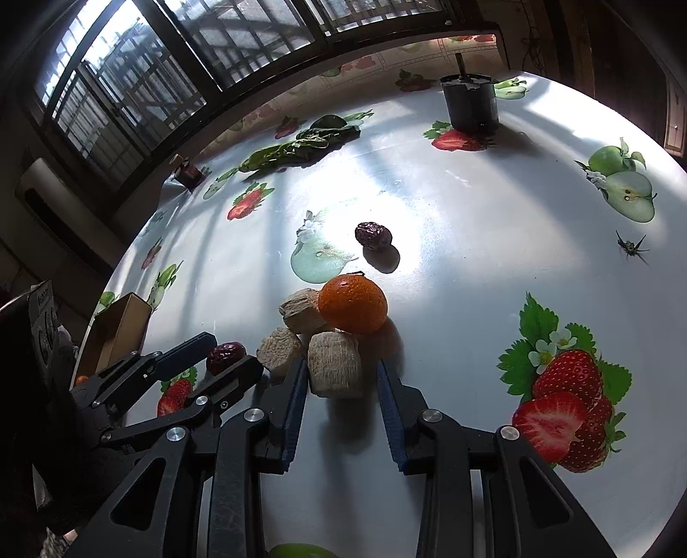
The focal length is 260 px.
Horizontally in the camera view, the space between the orange at pixel (351, 303) and the dark fruit at pixel (225, 355) lies on which side of the dark fruit at pixel (225, 355), left or right? Return JSON.
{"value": "right"}

If the orange at pixel (351, 303) and the dark fruit at pixel (225, 355) were packed into a tray keeping their left-to-right order from the photo, which end would the dark fruit at pixel (225, 355) go in, left or right? Return JSON.
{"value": "left"}

To tow the cardboard box at pixel (123, 328) further from the centre of the photo, which side of it should the rope be tied to, left or right? Return JSON.
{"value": "left"}

If you counted objects on each side of the photo's vertical midline, which side's count, left or right, would include the cardboard box at pixel (123, 328)? Return JSON.
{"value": "left"}

